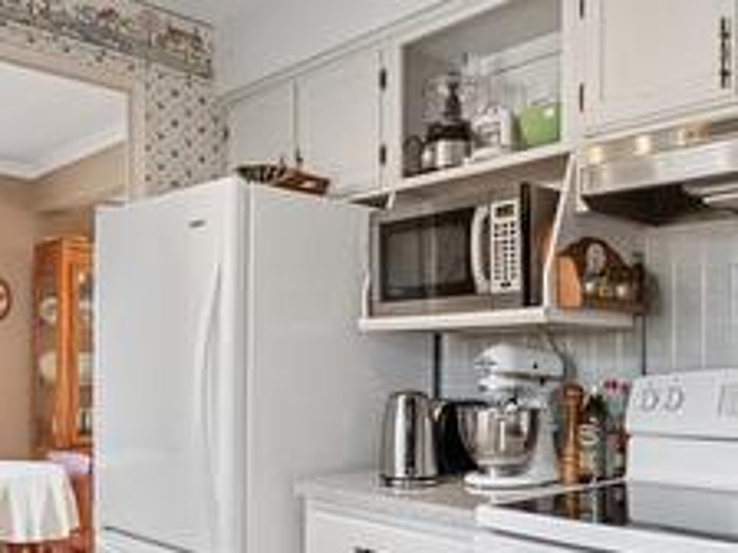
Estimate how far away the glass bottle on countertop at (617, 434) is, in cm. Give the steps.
Endpoints: (615, 378), (615, 477)
True span ≈ 25.1 cm
Apparent span = 477 − 378 = 99 px
Focal length ≈ 900 px
Depth = focal length × true span ÷ apparent span = 900 × 25.1 ÷ 99 = 228.2 cm
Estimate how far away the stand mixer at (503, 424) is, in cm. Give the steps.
Endpoints: (510, 342), (510, 488)
True span ≈ 35.7 cm
Apparent span = 488 − 342 = 146 px
Depth = focal length × true span ÷ apparent span = 900 × 35.7 ÷ 146 = 220.1 cm
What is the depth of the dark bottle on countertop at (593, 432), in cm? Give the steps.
Endpoints: (593, 393), (593, 480)
True span ≈ 21.9 cm
Apparent span = 480 − 393 = 87 px
Depth = focal length × true span ÷ apparent span = 900 × 21.9 ÷ 87 = 226.6 cm
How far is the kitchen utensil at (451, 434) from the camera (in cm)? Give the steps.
Endpoints: (451, 399), (456, 475)
True span ≈ 21.2 cm
Apparent span = √((456 − 451)² + (475 − 399)²) = 76 px
Depth = focal length × true span ÷ apparent span = 900 × 21.2 ÷ 76 = 251.1 cm
